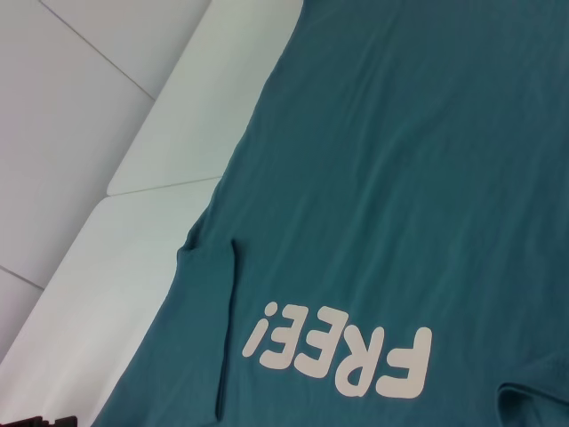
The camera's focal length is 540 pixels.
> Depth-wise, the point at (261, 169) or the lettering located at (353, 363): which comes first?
The lettering located at (353, 363)
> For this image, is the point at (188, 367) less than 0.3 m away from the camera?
No
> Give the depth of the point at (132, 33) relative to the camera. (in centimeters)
94.5 cm
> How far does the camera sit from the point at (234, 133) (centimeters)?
69.4 cm
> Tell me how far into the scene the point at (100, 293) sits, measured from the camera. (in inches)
27.4 in
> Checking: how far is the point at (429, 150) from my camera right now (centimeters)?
43.8 cm
